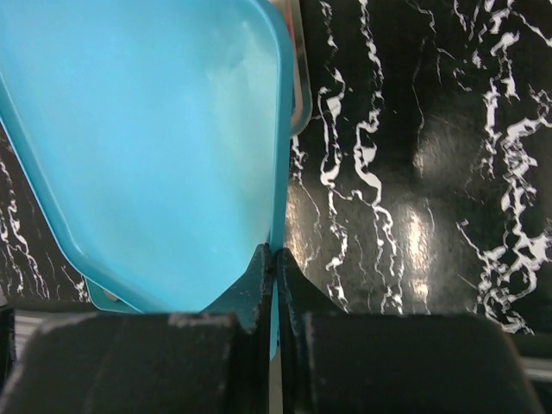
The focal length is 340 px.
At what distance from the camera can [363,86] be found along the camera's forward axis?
0.341 m

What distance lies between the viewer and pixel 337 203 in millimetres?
380

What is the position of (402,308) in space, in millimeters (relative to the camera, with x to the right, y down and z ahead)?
(141, 112, 385)

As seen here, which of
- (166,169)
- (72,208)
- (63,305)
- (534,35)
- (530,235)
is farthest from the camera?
(63,305)

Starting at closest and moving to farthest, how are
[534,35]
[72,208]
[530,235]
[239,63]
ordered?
[239,63], [72,208], [534,35], [530,235]

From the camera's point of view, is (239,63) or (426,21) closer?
(239,63)

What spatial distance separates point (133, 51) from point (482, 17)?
306 millimetres

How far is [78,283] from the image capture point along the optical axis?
0.568 metres

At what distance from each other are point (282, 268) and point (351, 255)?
29.0 centimetres

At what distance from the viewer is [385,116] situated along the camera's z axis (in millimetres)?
341

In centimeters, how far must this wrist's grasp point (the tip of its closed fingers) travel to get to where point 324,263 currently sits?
26.4

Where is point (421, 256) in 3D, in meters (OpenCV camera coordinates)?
(0.153, 0.050, 0.363)

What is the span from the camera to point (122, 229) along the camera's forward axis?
0.636 feet

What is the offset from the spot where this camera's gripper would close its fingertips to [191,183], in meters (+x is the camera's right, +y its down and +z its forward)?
(-0.038, -0.032, 0.004)

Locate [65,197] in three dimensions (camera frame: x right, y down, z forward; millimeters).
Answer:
(-133, -8, 208)

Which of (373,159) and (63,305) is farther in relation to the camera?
(63,305)

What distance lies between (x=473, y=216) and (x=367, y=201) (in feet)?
0.341

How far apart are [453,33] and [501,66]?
0.172 feet

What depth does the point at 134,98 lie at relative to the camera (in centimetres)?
14.5

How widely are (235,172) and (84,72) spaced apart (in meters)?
0.084

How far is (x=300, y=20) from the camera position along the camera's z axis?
338 mm

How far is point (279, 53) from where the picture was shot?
0.370 ft

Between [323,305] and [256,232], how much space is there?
0.074 metres

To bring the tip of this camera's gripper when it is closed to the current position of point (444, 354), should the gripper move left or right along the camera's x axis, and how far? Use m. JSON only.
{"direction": "right", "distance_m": 0.017}

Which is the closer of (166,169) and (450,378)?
(450,378)

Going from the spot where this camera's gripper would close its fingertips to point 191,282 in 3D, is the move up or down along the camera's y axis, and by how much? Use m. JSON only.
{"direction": "down", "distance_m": 0.021}

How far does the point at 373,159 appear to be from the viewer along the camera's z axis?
35.5cm
